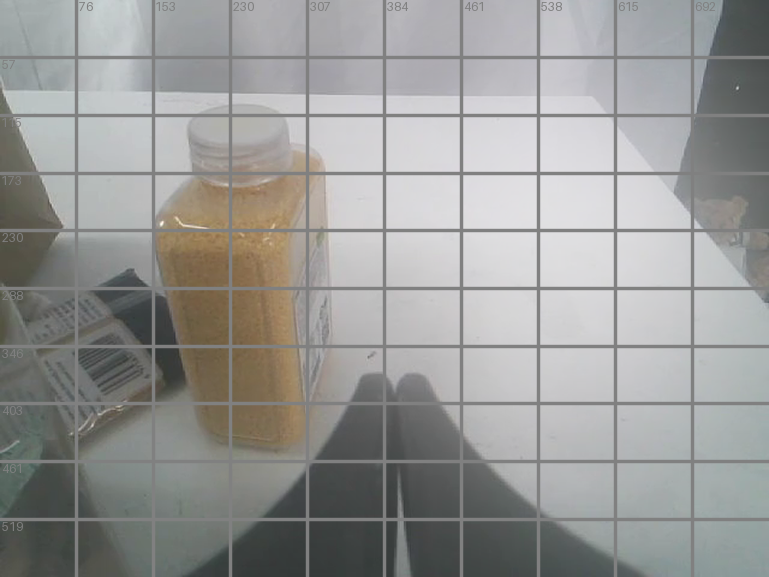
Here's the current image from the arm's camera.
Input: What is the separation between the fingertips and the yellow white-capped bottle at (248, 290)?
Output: 136 millimetres
